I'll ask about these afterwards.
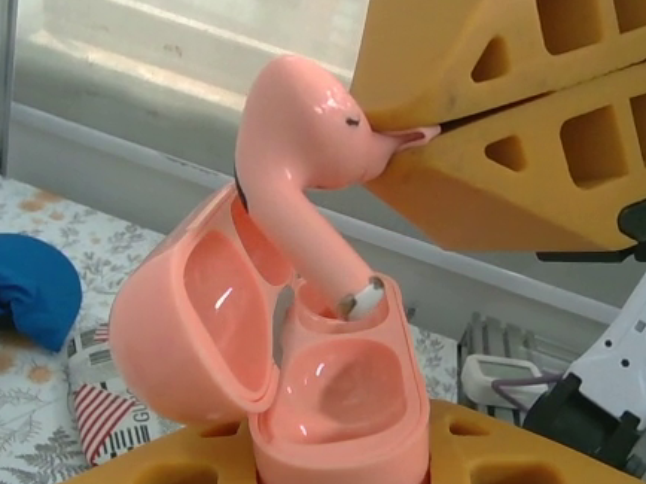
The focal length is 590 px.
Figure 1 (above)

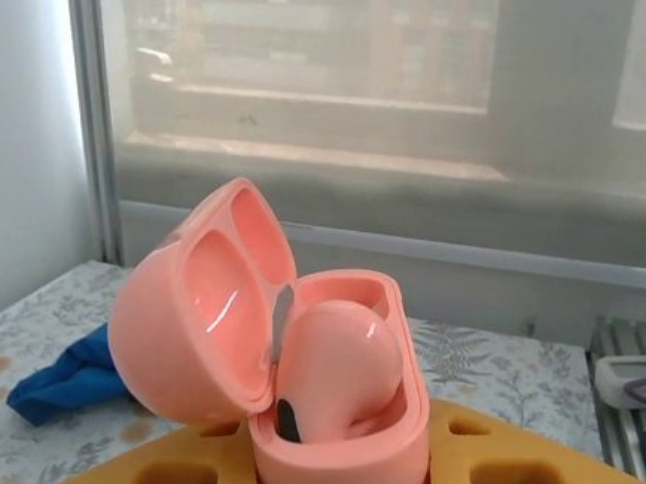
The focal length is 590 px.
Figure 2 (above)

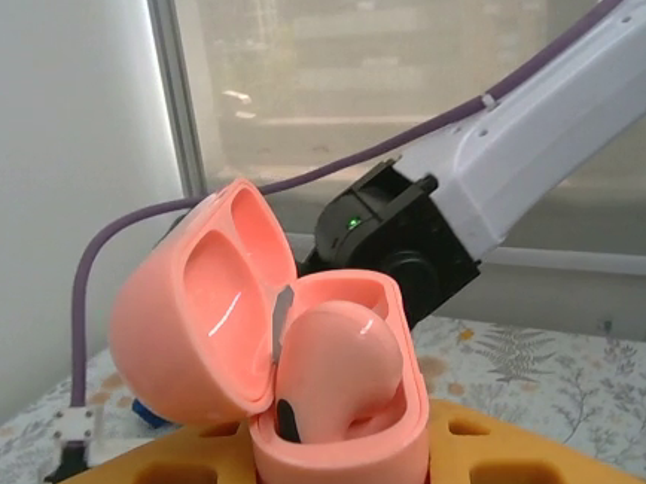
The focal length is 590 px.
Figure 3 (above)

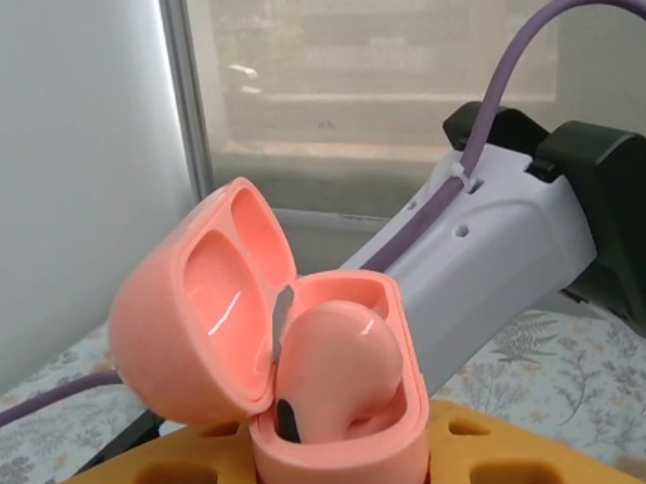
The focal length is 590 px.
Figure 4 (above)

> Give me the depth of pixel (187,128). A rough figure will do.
approx. 97 cm
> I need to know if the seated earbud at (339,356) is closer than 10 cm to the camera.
yes
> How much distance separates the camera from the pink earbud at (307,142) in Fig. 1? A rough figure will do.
approx. 7 cm
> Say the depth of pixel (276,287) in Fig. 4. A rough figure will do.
approx. 9 cm
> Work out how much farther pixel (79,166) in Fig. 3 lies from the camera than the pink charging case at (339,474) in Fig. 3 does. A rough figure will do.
approx. 77 cm
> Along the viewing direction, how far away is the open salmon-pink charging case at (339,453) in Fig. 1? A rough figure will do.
approx. 6 cm
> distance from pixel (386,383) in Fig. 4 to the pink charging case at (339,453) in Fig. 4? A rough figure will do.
approx. 1 cm
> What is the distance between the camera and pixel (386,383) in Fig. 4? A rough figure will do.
approx. 7 cm
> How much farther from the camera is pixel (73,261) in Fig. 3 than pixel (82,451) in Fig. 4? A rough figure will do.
22 cm
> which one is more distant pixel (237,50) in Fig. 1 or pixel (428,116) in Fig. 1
pixel (237,50) in Fig. 1
